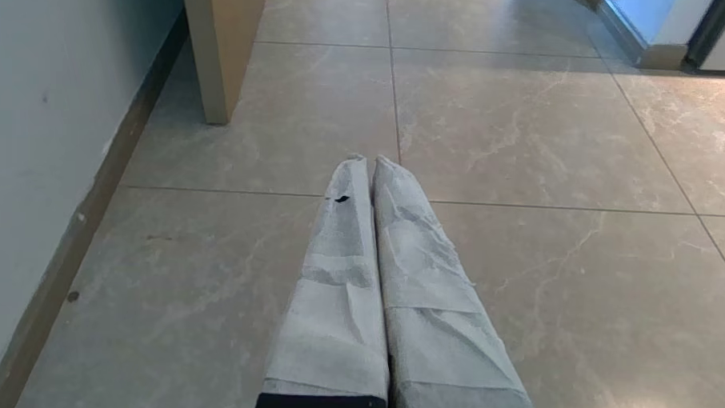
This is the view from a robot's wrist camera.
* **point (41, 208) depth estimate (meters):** 0.79
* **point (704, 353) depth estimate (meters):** 0.90
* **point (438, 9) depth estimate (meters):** 1.70
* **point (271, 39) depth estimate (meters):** 1.49
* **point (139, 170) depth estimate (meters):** 1.08
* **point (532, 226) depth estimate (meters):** 1.06
